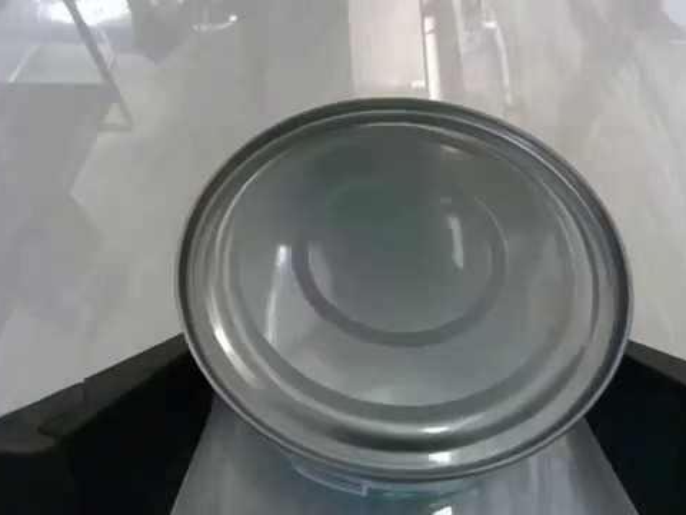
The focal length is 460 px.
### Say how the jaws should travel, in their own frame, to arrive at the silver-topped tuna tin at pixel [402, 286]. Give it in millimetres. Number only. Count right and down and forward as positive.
0, -18, -9

